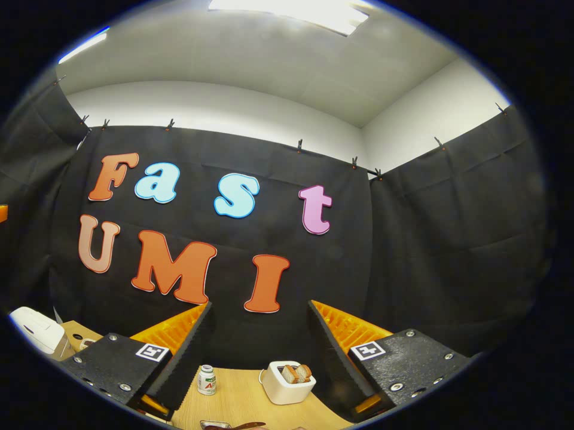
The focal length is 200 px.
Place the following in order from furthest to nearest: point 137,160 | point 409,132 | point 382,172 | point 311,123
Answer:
point 311,123 > point 409,132 > point 382,172 > point 137,160

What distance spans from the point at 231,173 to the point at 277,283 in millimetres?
637

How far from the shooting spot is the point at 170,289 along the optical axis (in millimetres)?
630

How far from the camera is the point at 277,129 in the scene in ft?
6.36

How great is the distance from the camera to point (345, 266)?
3.073 ft

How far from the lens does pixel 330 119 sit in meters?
2.40

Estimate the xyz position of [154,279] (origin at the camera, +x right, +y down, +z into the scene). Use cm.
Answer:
(-54.1, 30.7, 62.1)

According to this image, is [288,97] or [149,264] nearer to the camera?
[149,264]

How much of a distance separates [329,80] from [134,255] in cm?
285.3

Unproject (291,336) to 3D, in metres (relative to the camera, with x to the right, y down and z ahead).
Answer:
(0.044, 0.632, 0.725)

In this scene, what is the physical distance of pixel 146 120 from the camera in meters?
1.37

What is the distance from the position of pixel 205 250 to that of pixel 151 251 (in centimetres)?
24.4

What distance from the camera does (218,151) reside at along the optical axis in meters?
0.95

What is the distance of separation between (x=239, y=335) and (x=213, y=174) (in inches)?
33.97

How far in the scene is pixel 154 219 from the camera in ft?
2.31

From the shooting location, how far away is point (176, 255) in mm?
686

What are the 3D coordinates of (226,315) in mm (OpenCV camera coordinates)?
(-235, 478, 673)

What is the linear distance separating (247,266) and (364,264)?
63.8 centimetres

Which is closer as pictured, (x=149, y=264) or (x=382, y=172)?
(x=149, y=264)

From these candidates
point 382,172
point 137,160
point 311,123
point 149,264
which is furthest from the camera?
point 311,123

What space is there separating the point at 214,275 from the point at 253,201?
16.56 inches

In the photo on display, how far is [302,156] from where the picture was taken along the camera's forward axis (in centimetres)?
114.9

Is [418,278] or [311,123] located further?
[311,123]
